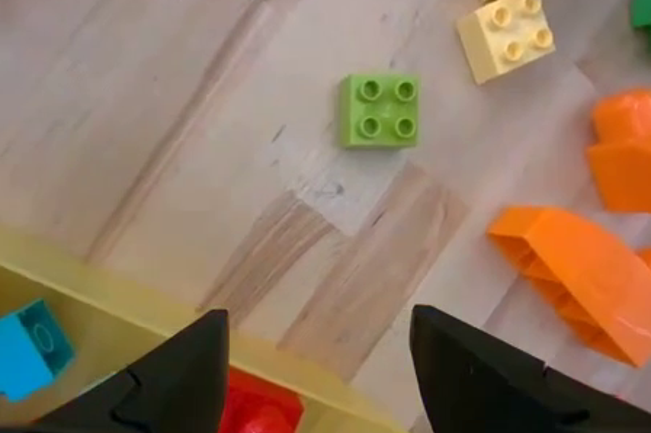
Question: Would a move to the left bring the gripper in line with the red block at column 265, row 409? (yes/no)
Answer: Yes

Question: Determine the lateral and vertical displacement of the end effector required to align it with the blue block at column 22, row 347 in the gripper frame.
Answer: 112mm left, 46mm down

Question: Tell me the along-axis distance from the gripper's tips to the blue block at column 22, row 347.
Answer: Roughly 63mm

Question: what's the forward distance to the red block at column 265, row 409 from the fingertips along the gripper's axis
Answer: Roughly 71mm

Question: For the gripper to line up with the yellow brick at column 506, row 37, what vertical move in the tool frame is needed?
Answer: 72mm up

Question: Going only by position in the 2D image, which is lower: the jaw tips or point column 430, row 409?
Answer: Point column 430, row 409

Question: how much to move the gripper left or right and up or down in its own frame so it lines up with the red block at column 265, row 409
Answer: 17mm left, 82mm down

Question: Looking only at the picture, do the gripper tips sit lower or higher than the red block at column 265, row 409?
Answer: Higher

